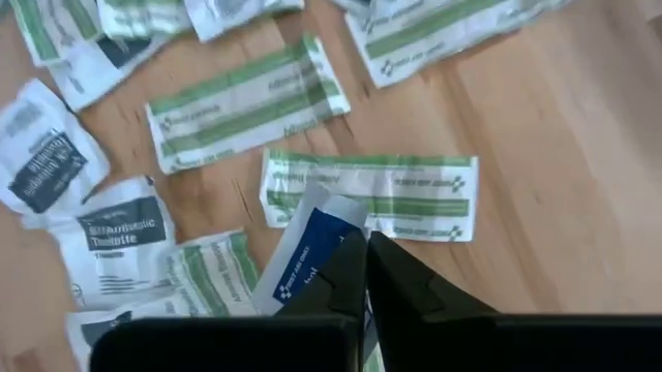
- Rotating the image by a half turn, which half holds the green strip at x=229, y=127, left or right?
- right
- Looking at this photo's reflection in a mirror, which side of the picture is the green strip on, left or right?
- right
